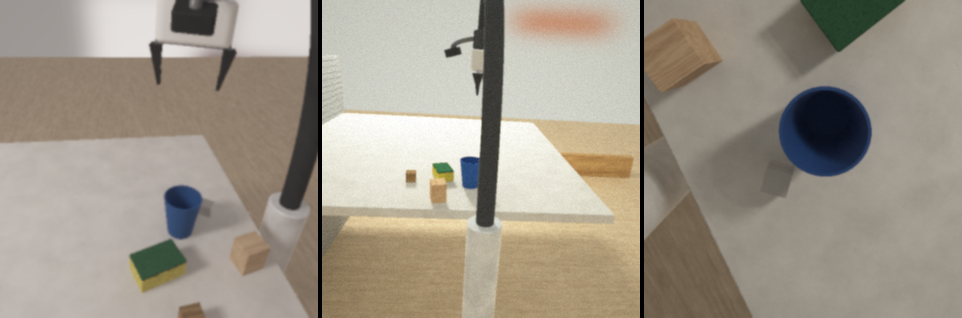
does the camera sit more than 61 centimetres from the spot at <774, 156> no
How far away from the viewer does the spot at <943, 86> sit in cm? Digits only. 38.9
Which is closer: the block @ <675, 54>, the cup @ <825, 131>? block
